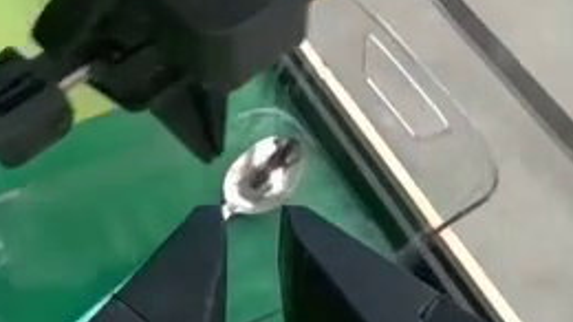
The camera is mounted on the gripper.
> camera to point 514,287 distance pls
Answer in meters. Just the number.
1.473
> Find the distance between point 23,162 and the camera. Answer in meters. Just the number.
0.261
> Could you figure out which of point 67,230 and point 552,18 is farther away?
point 552,18
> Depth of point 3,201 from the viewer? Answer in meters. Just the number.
0.406
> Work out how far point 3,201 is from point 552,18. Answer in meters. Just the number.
1.840
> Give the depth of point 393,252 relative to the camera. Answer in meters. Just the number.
0.446
